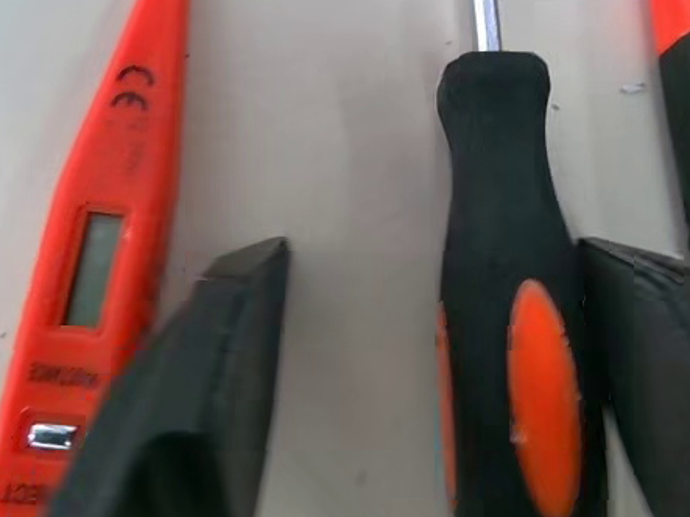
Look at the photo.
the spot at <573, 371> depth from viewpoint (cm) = 8.3
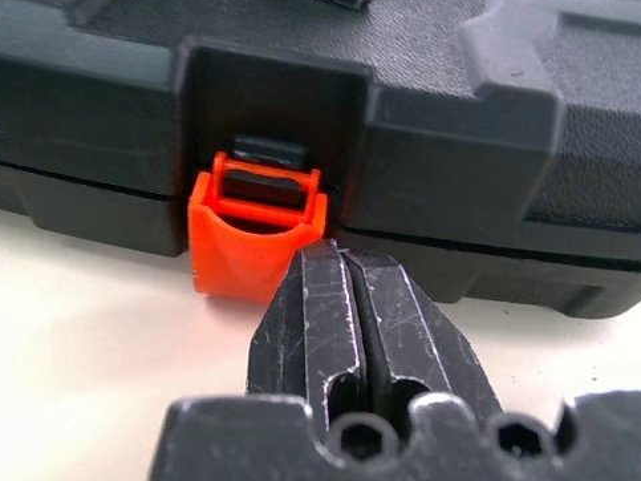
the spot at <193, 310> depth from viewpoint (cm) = 13.0
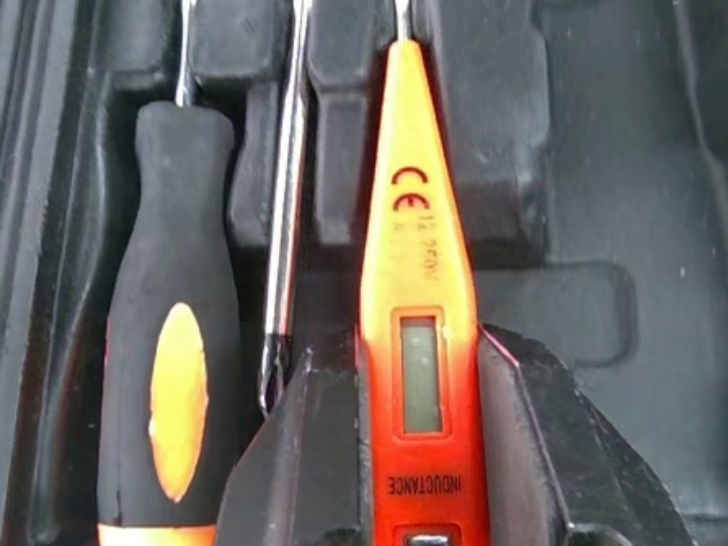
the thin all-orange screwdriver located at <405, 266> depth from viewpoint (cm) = 9.7
